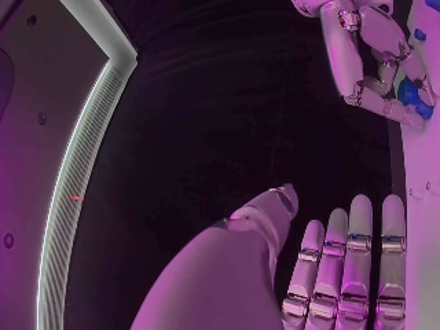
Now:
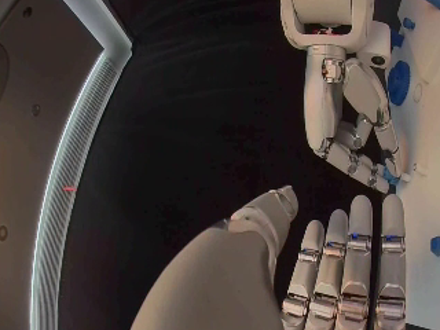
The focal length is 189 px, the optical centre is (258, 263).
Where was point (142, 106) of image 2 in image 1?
[148, 115]
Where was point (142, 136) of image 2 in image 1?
[148, 146]
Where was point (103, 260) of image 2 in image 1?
[110, 269]
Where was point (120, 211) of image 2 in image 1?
[126, 220]
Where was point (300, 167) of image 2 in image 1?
[308, 178]
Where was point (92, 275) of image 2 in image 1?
[99, 284]
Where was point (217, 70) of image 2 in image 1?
[223, 80]
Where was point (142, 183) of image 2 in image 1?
[148, 193]
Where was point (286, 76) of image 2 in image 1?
[292, 85]
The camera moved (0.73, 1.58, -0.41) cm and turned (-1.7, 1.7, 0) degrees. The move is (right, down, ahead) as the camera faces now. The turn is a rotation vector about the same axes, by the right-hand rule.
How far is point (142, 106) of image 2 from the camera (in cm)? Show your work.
Same point in image 1: (148, 115)
Lens distortion: too large to triangulate
Estimated depth ≈ 88.3 cm
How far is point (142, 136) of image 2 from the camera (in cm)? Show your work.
Same point in image 1: (148, 146)
Lens distortion: too large to triangulate
Estimated depth ≈ 84.5 cm
